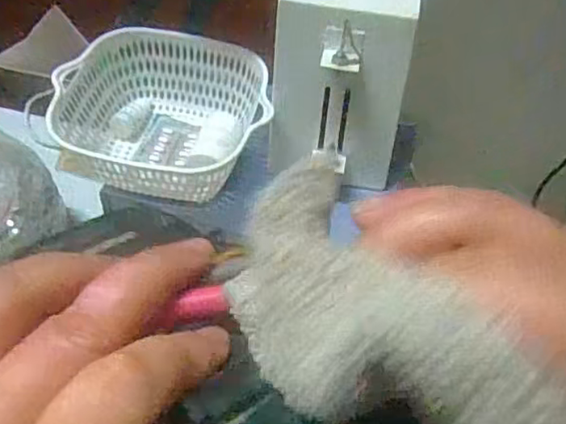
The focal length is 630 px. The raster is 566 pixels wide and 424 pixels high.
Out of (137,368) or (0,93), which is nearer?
(137,368)

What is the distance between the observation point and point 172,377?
15.3 cm

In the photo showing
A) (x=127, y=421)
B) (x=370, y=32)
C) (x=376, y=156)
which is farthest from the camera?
(x=376, y=156)

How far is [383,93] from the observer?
0.524 metres

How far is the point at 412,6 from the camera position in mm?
494

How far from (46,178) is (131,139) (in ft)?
0.279

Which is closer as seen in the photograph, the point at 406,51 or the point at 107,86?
the point at 406,51

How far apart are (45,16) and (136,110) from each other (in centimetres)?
30.2

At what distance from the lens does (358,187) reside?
0.570 meters

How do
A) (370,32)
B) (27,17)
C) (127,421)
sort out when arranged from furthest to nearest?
(27,17), (370,32), (127,421)

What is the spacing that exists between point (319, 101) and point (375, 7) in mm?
91

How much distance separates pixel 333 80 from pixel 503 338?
443 millimetres

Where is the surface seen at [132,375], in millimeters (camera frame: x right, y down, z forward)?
(-35, 38, 147)

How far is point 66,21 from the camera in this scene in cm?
83.9

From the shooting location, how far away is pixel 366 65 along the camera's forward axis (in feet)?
1.692

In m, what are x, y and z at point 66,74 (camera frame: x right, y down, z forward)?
(-0.186, -0.119, 0.557)

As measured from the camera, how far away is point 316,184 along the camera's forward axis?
0.174 meters

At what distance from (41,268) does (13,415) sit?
0.126 ft

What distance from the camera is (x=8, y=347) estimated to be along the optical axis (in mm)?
160

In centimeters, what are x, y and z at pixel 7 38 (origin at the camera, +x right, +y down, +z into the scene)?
(-33.9, -21.5, 80.1)

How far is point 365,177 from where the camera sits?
56.3cm

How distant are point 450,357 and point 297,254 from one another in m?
0.049

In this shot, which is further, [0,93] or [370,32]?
[0,93]
